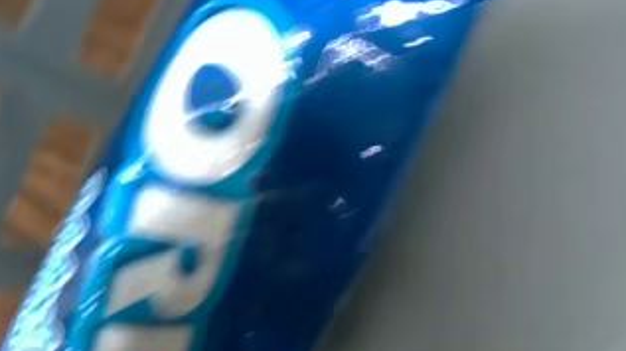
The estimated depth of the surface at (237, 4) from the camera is 12.1 cm.
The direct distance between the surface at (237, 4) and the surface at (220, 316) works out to 5.6 cm.
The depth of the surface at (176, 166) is 11.6 cm.
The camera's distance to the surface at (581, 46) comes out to 12.7 cm.
